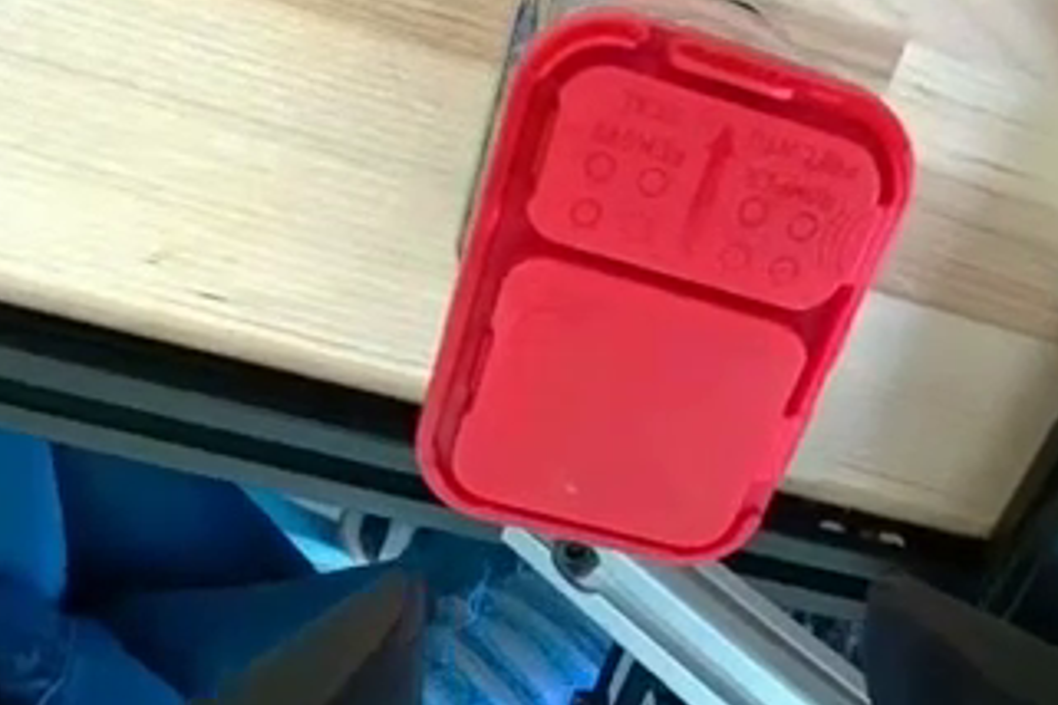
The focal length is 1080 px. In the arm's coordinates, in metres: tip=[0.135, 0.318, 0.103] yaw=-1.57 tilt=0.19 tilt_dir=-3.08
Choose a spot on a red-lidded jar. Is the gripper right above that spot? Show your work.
Red-lidded jar: pixel (657, 298)
Where the gripper would land: (636, 453)
Offset right in the picture ≈ 0.002 m
Offset up in the picture ≈ 0.021 m
Picture right, in the arm's axes = (cos(yaw), sin(yaw)) = (cos(-1.57), sin(-1.57)) = (0.001, -1.000)
Picture up, in the arm's axes = (-sin(yaw), cos(yaw)) = (1.000, 0.001)
Move = offset right * picture right + offset up * picture up = 0.002 * (0.001, -1.000) + 0.021 * (1.000, 0.001) = (0.021, -0.002) m
Goal = tip + move = (0.135, 0.318) + (0.021, -0.002) = (0.156, 0.316) m
Distance to move = sqrt(0.021^2 + (-0.002)^2) = 0.021 m
Lined up (within 0.02 m)? 0.021 >= 0.02, so no
